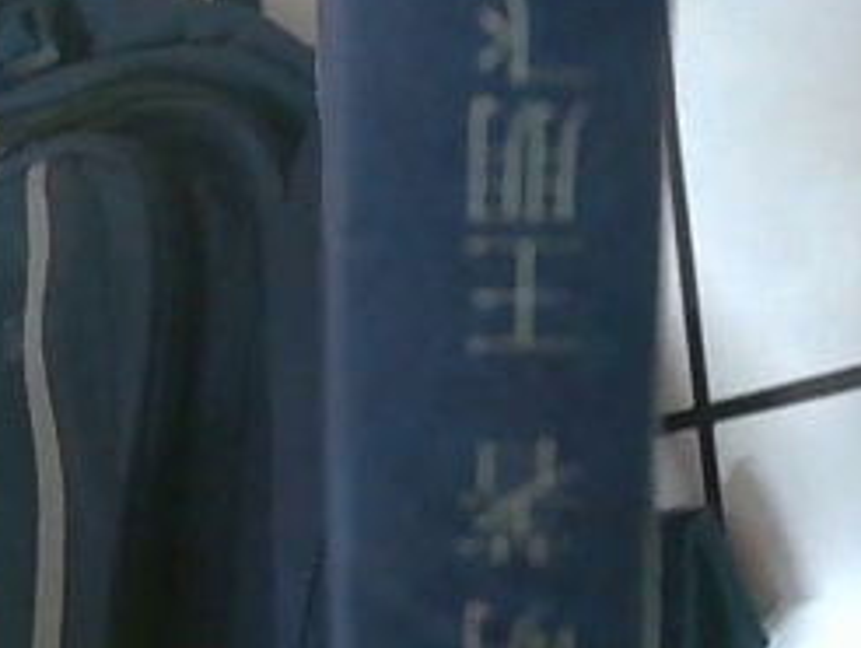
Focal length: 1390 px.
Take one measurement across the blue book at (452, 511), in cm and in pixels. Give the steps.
Physical size ≈ 1.1 cm
Edge pixels: (330, 511), (652, 511)
Apparent size = 652 - 330 = 322 px
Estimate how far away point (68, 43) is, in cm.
38.8
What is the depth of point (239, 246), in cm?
29.6
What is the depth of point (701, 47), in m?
0.254
